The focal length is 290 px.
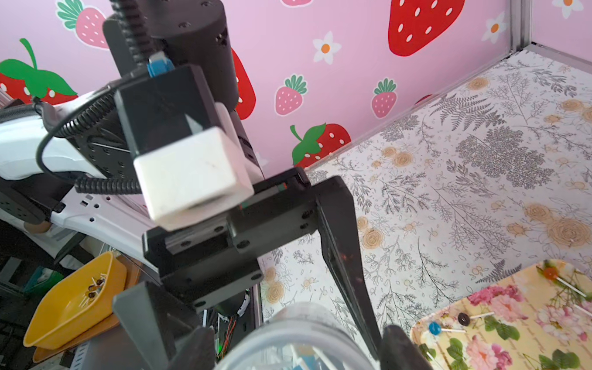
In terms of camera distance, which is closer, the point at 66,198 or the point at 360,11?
the point at 66,198

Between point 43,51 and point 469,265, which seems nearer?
point 469,265

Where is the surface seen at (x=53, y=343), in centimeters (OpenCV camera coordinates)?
(-58.5, 35.5, 71.0)

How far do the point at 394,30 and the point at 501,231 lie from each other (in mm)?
439

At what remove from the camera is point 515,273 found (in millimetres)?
376

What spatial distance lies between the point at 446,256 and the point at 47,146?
50.9 centimetres

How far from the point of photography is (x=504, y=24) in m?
0.670

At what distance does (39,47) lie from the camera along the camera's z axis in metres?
0.541

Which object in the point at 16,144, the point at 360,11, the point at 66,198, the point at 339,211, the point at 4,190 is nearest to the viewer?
the point at 339,211

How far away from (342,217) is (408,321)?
348 millimetres

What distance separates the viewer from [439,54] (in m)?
0.685

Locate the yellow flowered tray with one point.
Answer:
(507, 300)

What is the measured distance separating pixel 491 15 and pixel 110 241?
0.848 meters

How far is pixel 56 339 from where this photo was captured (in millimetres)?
705

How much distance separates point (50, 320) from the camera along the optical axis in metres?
0.777

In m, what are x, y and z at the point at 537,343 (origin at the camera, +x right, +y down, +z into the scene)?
(0.275, 0.167, 0.335)

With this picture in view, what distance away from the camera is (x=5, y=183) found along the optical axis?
31.0cm

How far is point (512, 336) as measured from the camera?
1.146ft
